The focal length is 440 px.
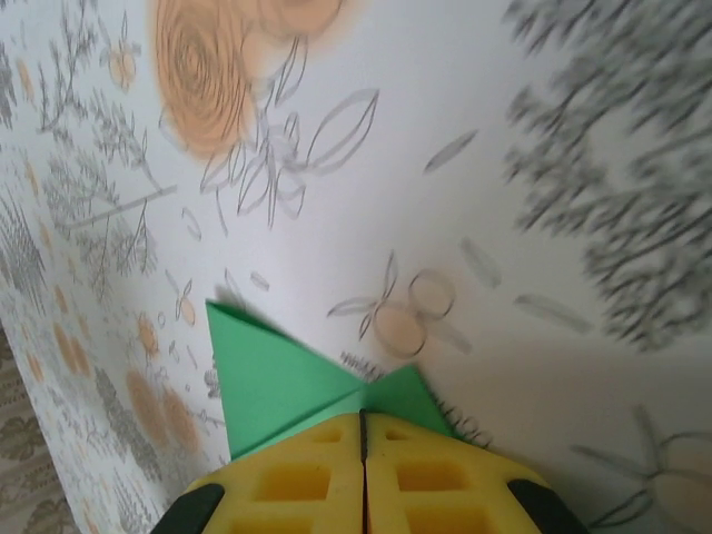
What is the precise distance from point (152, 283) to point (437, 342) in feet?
0.397

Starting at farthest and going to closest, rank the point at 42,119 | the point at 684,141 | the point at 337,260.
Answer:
1. the point at 42,119
2. the point at 337,260
3. the point at 684,141

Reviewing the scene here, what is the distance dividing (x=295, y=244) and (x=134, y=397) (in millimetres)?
175

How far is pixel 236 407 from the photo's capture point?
5.25 inches

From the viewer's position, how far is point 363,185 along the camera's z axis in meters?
0.077

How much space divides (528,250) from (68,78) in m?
0.178

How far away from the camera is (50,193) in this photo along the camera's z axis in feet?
0.722

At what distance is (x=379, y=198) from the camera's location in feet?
0.246

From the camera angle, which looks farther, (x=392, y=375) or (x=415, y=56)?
(x=392, y=375)

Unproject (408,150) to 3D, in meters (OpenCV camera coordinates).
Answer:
(0.008, -0.018, 0.068)

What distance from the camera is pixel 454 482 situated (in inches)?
2.79

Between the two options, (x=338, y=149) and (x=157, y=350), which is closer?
(x=338, y=149)

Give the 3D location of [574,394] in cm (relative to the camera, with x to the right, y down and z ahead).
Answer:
(3.0, 1.8, 6.1)

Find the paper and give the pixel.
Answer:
(278, 378)

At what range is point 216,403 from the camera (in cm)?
14.8

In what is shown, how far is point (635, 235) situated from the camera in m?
0.050

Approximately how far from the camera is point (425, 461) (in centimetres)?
7.0
